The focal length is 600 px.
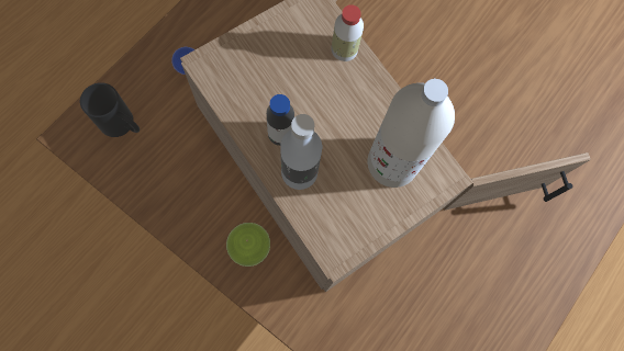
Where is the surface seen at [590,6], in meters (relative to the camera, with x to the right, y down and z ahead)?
(0.643, -0.392, 1.344)

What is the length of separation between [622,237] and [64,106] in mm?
2023

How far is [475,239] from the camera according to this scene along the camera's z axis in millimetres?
1193

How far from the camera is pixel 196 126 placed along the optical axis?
1.23 metres

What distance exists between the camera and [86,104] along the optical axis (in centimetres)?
114.4

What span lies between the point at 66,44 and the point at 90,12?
150mm

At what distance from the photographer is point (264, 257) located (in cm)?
112.3

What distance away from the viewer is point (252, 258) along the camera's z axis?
1106mm

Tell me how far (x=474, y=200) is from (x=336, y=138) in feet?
1.07

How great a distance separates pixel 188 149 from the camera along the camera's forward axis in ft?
4.00

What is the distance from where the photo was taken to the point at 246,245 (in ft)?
3.61

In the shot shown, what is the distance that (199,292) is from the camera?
6.597 ft

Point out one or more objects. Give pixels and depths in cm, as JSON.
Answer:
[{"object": "bottle", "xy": [300, 154], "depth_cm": 84.0}, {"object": "mug", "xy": [103, 103], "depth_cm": 120.5}]

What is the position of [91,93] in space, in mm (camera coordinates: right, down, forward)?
(-408, -153, 1147)

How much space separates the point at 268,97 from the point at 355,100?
150mm

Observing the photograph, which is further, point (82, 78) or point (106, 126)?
point (82, 78)
